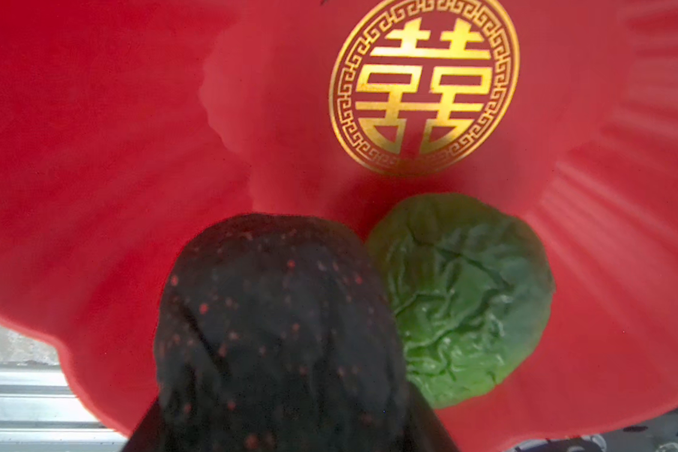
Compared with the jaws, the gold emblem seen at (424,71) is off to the right.
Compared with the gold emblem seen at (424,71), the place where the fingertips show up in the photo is lower.
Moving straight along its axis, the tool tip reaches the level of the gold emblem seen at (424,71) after 6.4cm.
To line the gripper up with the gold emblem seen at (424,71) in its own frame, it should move 4.0cm to the right and 5.9cm up.
